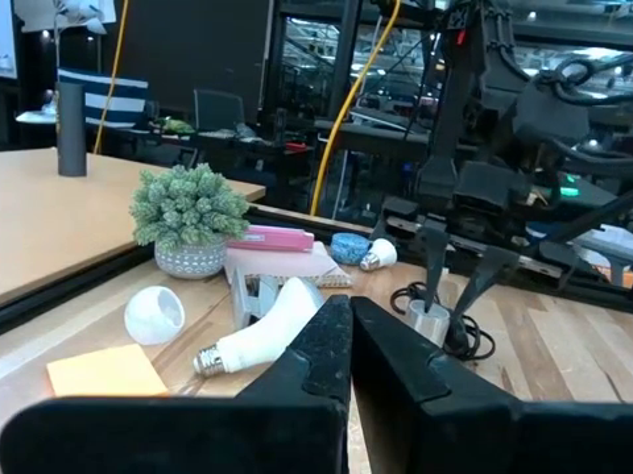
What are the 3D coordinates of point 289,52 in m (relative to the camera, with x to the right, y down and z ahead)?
(-0.219, -1.475, 3.398)

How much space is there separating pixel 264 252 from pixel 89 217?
343 millimetres

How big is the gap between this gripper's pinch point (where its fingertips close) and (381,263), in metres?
0.587

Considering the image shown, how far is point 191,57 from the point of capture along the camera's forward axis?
3315 mm

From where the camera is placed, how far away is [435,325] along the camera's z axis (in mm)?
398

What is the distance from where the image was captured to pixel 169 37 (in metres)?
3.295

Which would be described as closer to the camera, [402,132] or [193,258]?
[193,258]

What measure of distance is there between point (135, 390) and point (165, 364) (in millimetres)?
49

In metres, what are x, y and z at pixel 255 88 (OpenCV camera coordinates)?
(-0.484, -1.162, 3.335)

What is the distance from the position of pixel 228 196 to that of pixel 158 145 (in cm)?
191.7

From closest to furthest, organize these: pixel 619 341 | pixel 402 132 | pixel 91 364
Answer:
pixel 91 364, pixel 619 341, pixel 402 132

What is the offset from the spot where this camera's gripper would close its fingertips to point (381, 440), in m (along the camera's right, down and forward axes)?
(0.006, 0.016, -0.033)

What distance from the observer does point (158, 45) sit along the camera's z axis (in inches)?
130.41

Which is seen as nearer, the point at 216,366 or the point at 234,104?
the point at 216,366

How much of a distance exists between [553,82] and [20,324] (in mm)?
552

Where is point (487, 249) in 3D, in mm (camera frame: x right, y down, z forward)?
(155, 11, 394)

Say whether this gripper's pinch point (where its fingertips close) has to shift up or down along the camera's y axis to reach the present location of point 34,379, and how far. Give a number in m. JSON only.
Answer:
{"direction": "down", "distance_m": 0.097}

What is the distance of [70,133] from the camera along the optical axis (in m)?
1.010

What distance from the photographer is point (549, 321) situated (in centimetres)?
59.9

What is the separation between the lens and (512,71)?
0.494 meters

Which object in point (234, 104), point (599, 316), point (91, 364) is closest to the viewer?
point (91, 364)

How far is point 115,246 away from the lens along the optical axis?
63.9 cm

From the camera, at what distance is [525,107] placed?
37.9cm

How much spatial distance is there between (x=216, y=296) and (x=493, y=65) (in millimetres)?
428

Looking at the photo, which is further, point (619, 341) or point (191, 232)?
point (619, 341)

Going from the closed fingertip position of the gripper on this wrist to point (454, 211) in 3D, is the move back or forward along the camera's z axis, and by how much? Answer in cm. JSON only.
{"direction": "forward", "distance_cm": 31.0}

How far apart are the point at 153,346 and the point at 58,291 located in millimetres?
141
